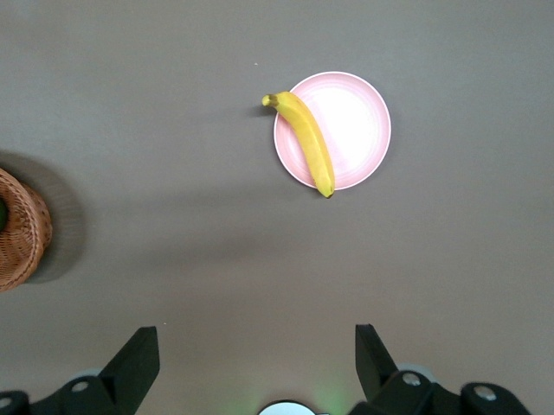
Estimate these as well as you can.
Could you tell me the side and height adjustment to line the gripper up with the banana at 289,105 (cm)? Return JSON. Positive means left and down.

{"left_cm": -3.1, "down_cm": -17.8}

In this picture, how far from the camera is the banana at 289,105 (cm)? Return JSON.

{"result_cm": 52.2}

